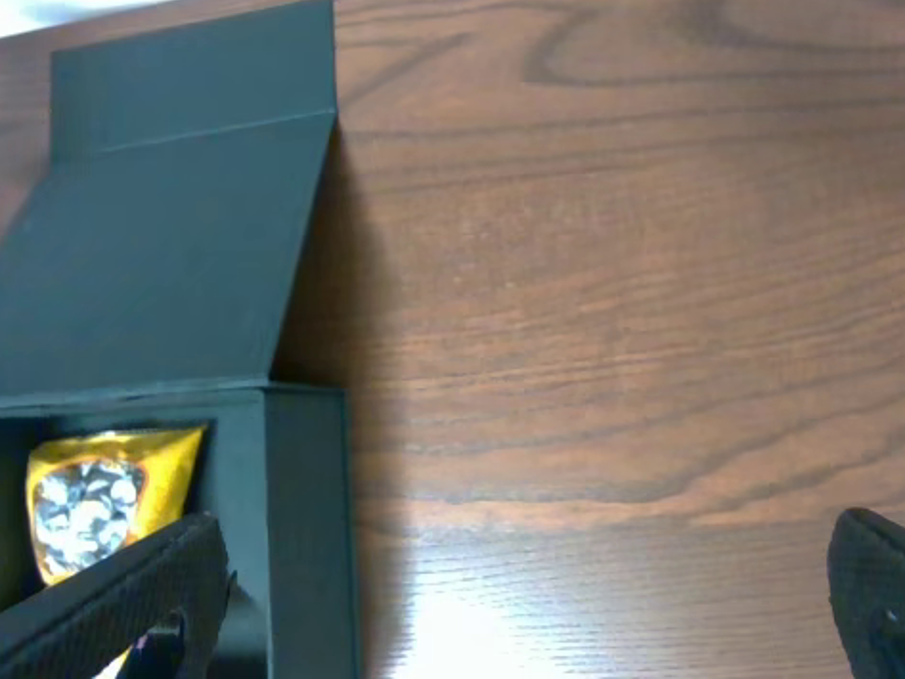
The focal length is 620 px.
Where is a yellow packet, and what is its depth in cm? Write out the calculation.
Pixel: (110, 477)
Endpoints: (29, 516), (186, 491)
Size in pixels = sqrt((186 - 29)^2 + (516 - 491)^2) = 159 px
Physical size: about 8.5 cm
Depth = focal length * physical size / size in pixels = 620 * 8.5 / 159 = 33.1 cm
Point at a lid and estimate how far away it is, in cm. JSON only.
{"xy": [127, 299], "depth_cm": 31.6}
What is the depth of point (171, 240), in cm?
33.5
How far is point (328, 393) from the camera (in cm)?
33.0
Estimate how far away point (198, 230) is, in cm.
33.5
